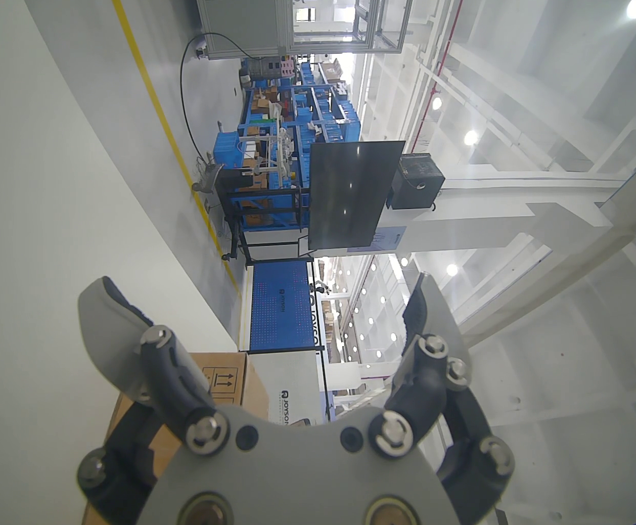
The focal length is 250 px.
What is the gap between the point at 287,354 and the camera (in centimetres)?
318.7

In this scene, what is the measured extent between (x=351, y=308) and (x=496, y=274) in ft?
9.96

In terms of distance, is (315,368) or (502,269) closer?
(315,368)

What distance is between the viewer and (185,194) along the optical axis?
74.14 inches

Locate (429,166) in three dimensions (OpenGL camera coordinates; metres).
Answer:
(1.517, 1.305, -3.417)

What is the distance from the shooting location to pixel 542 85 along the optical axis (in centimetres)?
350.2

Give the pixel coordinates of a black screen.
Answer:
[351,192]

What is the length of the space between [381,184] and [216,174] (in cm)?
156.0

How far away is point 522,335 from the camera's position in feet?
14.76

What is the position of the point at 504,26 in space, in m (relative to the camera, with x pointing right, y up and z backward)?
(2.949, 3.695, -3.637)

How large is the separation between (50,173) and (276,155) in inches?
115.25

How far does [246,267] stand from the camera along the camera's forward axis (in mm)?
3932

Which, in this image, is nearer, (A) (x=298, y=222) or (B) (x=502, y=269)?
(A) (x=298, y=222)

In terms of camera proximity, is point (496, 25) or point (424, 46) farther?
point (424, 46)

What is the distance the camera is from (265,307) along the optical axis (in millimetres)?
3535

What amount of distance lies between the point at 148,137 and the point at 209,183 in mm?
706

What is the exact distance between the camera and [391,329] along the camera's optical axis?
5.68 metres

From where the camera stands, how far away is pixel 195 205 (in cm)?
206.6
